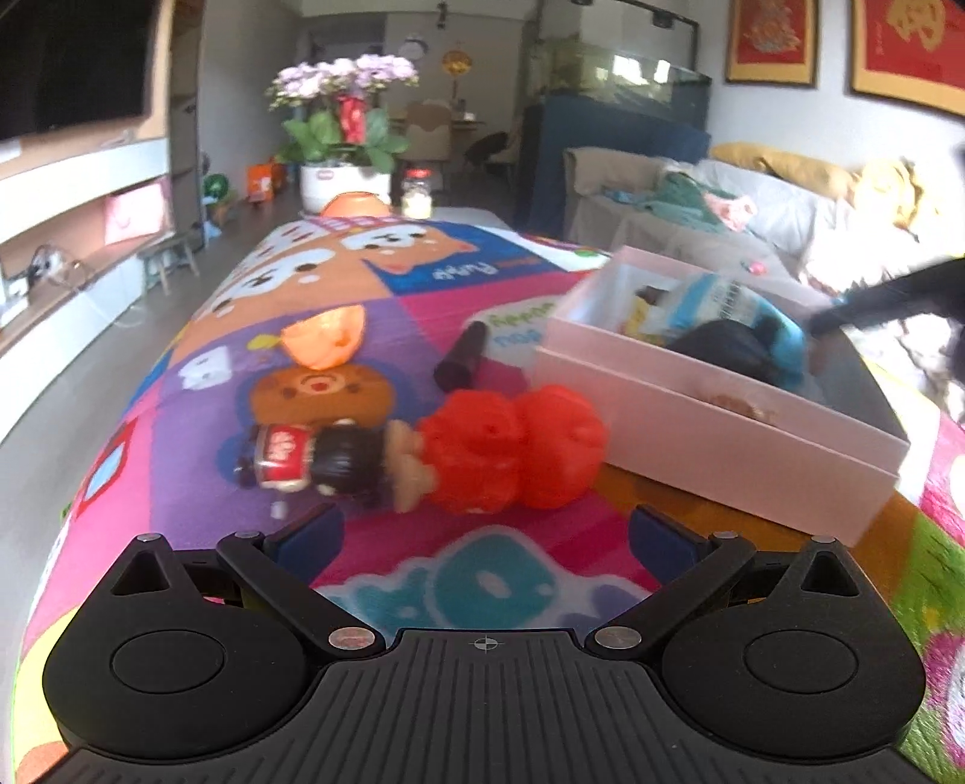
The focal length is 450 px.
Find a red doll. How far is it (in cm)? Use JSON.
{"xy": [501, 450], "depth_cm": 16.3}
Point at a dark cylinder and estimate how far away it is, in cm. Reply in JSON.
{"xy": [462, 359], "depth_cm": 27.6}
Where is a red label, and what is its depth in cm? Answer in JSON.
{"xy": [302, 462], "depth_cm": 16.9}
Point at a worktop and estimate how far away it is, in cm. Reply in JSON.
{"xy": [181, 483], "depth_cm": 17.0}
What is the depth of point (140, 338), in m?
1.330
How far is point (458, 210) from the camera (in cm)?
134.0
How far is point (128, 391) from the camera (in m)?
1.067
